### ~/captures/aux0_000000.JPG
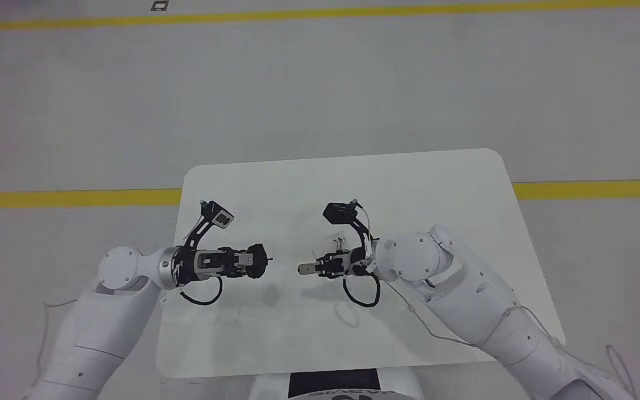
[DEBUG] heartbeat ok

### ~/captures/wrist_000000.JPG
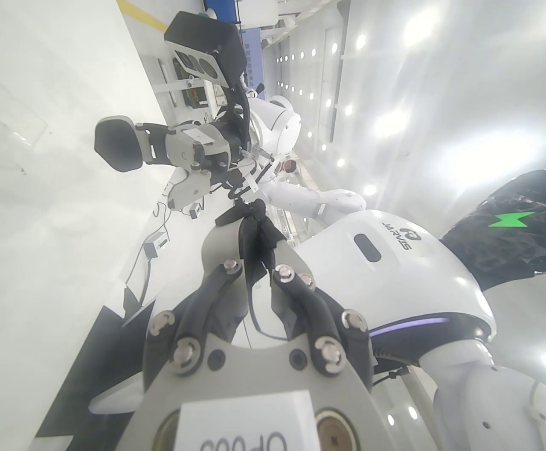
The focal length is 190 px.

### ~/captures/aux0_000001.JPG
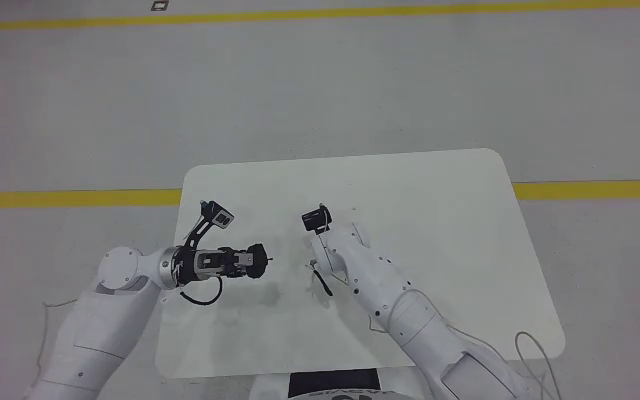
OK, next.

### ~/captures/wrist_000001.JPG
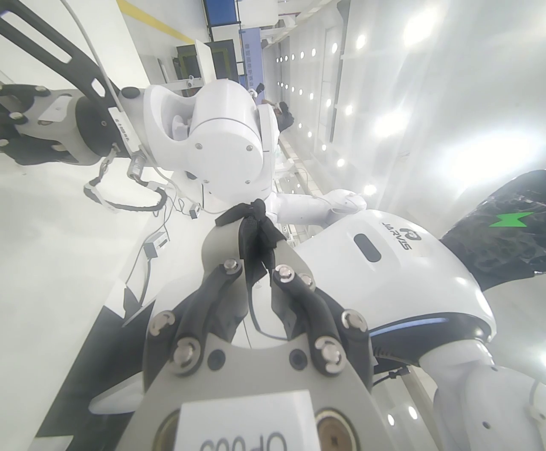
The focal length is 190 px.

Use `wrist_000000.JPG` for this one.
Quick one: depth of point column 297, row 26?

Point column 297, row 26 is at a depth of 19.4 feet.

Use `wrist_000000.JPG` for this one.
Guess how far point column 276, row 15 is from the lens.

The range from the camera to point column 276, row 15 is 17.3 feet.

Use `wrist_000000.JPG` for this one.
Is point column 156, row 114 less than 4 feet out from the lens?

Yes.

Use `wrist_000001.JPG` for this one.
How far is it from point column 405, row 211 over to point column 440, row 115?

The straight-line distance between point column 405, row 211 and point column 440, row 115 is 5.9 feet.

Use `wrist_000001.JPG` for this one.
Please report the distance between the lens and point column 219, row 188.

The range from the camera to point column 219, row 188 is 0.7 feet.

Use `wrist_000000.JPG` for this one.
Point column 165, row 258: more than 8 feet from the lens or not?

No.

